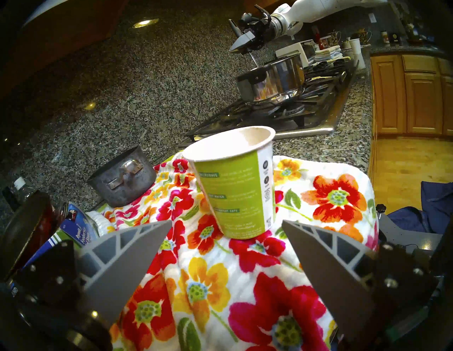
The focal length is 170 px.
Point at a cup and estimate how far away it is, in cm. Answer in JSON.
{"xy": [235, 186], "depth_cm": 13.7}
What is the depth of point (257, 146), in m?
0.124
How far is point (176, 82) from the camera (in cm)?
66.8
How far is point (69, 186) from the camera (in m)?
0.445
